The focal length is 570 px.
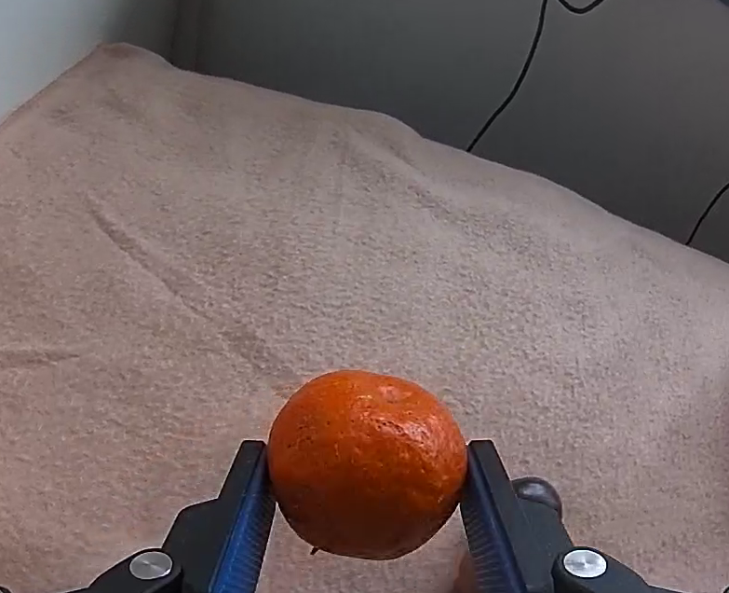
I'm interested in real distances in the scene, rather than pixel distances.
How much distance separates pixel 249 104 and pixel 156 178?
3.24 inches

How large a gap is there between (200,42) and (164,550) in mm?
439

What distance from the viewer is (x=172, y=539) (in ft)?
0.28

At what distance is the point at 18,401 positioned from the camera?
0.14 meters

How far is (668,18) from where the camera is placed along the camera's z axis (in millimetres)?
365

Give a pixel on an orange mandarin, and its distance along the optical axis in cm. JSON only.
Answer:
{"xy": [368, 477], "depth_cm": 9.8}

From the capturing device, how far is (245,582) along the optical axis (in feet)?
0.28

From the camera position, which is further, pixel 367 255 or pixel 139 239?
pixel 367 255

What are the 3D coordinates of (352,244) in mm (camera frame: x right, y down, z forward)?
(-5, -21, 237)

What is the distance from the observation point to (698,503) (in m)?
0.20

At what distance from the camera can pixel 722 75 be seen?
1.275ft

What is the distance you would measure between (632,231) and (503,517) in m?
0.29

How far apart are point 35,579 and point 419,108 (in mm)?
417

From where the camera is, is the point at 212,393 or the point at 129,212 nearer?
the point at 212,393

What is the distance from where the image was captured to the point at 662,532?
0.598 feet

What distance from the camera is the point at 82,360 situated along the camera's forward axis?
16.3 centimetres

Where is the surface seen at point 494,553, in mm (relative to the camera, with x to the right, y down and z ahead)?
(21, 41, 84)

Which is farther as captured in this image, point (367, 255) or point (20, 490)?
point (367, 255)

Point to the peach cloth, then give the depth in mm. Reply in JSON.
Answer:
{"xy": [156, 286], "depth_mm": 192}
